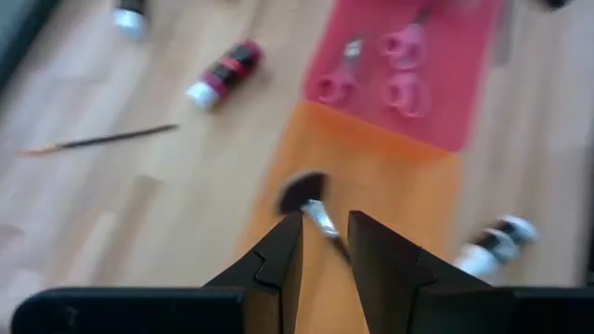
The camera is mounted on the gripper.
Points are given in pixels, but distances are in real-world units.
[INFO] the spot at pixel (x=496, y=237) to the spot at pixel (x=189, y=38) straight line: 443 mm
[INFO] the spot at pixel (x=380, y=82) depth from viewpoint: 392 mm
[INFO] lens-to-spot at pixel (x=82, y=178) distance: 340 mm
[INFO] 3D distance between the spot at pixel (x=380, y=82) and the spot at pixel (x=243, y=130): 187 mm
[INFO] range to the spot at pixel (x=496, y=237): 338 mm
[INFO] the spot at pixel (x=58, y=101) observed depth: 355 mm
